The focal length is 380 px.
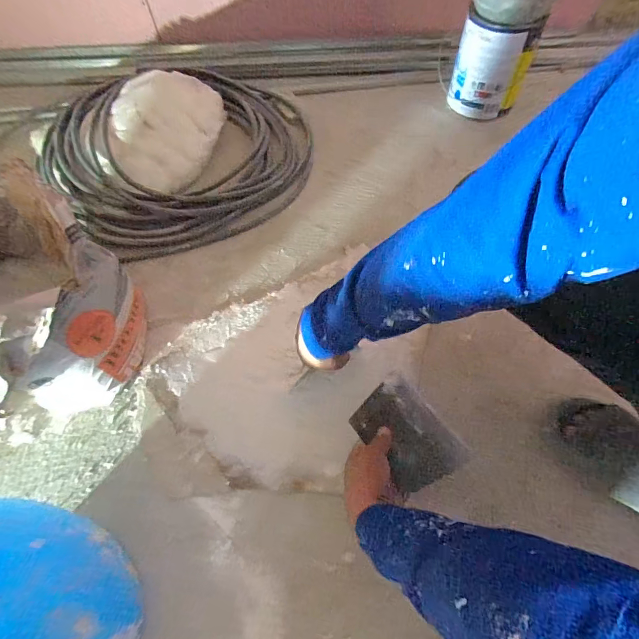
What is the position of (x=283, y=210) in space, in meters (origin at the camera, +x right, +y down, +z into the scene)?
(-0.077, -0.236, 0.825)

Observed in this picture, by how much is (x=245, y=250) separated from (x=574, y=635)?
717 millimetres

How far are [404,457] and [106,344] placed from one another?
44.9cm

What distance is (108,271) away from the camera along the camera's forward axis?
0.54 m

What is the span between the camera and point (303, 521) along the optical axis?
0.54m

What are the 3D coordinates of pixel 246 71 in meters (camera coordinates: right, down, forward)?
(-0.197, -0.671, 1.033)

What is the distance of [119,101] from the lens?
84.1cm

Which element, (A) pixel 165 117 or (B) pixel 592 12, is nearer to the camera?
(A) pixel 165 117

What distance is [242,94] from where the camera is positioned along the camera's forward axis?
0.97 m

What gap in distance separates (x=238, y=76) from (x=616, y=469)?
3.837 ft

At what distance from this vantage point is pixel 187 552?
0.52 meters

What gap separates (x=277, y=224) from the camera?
807mm

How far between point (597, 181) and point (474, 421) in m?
0.47

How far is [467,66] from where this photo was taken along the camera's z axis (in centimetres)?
87.4

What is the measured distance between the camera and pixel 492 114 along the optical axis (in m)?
0.94

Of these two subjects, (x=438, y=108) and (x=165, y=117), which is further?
(x=438, y=108)

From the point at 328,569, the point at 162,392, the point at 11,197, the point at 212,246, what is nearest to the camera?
the point at 11,197

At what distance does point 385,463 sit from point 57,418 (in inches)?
21.36

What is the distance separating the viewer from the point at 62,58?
3.710 feet

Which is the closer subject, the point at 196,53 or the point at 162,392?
the point at 162,392

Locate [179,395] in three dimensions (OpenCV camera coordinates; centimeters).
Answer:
(-23.2, 12.5, 63.4)

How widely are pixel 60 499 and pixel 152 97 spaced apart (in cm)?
78.9

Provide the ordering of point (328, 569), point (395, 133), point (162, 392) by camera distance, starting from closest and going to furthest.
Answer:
point (328, 569), point (162, 392), point (395, 133)
